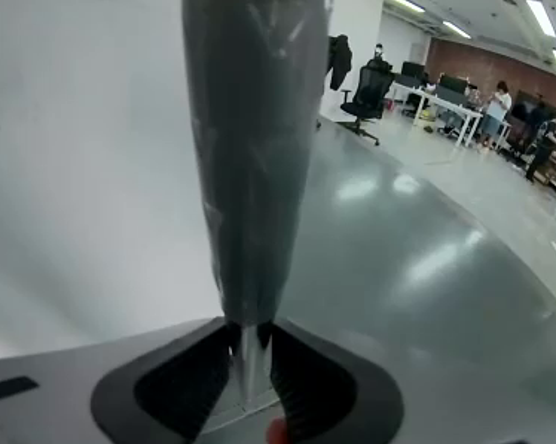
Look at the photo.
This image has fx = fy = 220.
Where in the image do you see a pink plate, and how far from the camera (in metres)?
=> not in view
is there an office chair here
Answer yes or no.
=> yes
